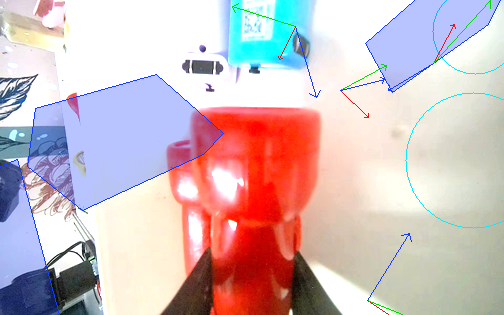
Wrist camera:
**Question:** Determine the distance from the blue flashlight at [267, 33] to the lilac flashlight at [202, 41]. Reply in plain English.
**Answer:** The distance is about 4.1 cm.

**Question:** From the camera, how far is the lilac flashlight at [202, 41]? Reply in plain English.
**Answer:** Looks like 9.5 cm.

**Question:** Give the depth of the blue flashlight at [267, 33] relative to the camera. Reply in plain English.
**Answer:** Roughly 7.3 cm.

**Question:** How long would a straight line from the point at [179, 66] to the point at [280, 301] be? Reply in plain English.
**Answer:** Somewhere around 11.7 cm.

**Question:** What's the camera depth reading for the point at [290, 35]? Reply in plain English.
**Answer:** Looks like 7.0 cm.

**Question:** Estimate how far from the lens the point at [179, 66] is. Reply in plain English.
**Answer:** Its depth is about 9.7 cm.

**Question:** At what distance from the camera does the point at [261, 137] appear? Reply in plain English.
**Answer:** The depth is 6.2 cm.

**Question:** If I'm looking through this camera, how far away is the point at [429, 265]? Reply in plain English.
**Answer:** That's 7.4 cm.

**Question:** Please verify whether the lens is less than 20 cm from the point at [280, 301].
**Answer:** yes

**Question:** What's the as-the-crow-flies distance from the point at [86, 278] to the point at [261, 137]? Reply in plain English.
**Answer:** It's about 57.8 cm.

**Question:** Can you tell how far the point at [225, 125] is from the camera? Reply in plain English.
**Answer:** Maybe 6.5 cm.

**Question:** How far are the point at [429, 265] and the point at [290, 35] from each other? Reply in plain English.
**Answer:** That's roughly 10.6 cm.

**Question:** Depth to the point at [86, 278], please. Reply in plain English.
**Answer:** It's roughly 40.5 cm from the lens.

